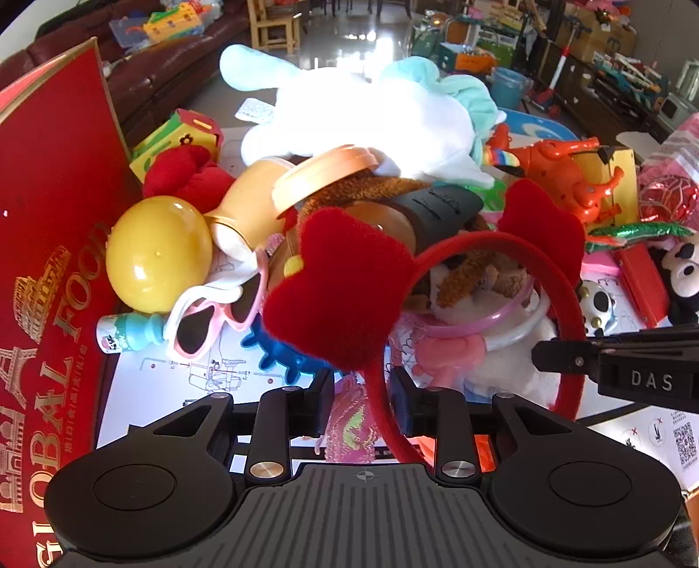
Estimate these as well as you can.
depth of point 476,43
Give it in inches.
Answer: Maybe 79.1in.
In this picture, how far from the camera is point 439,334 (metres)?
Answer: I'd say 0.174m.
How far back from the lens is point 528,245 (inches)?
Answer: Its depth is about 6.1in.
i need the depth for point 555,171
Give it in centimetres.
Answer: Close to 26.6cm.
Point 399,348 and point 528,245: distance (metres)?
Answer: I'd say 0.091m.
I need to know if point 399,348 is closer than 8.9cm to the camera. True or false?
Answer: false
